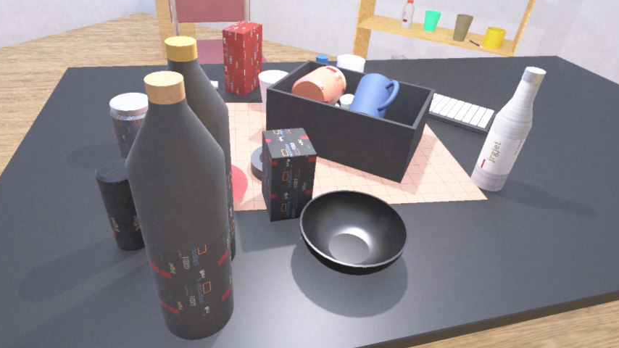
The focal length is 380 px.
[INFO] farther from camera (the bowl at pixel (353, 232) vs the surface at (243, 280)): The bowl at pixel (353, 232)
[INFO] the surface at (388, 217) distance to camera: 60 cm
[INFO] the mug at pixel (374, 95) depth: 74 cm
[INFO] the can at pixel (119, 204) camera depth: 50 cm
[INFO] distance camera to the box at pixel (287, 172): 57 cm
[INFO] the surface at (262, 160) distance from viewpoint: 63 cm
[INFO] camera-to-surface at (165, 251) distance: 36 cm
